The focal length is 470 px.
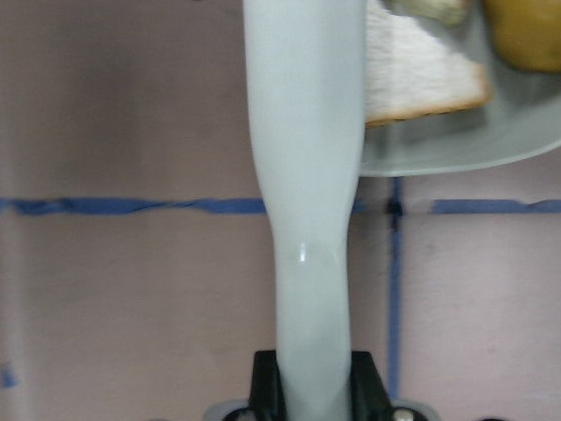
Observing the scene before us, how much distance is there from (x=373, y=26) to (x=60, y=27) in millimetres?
174

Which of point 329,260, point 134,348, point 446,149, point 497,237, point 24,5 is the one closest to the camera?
point 329,260

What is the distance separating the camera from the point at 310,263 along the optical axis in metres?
0.15

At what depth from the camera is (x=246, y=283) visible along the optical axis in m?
0.29

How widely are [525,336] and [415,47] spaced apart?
0.769 ft

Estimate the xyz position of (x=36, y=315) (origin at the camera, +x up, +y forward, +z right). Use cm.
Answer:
(-5.9, 26.2, -13.7)

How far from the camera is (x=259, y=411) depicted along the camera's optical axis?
4.61 inches

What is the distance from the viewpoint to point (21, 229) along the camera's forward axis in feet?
0.84

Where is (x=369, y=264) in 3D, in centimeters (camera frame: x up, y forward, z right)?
(-3.6, 31.5, 6.0)

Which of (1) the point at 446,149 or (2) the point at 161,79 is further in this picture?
(1) the point at 446,149

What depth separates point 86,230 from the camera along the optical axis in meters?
0.27

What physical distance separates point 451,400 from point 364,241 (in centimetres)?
14.1

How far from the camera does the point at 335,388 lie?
14.1 cm

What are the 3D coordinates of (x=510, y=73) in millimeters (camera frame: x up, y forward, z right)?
(91, 308, 152)

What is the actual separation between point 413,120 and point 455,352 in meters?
0.17

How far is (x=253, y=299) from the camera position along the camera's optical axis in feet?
0.97

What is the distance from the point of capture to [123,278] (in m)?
0.27

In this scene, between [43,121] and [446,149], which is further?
[446,149]

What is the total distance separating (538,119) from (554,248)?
0.12 m

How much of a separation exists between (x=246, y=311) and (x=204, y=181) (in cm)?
8.6

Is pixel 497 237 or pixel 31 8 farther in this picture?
pixel 497 237

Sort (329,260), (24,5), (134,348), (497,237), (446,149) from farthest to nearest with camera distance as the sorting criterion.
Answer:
1. (497,237)
2. (446,149)
3. (134,348)
4. (24,5)
5. (329,260)

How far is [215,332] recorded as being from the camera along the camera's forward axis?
0.29 metres
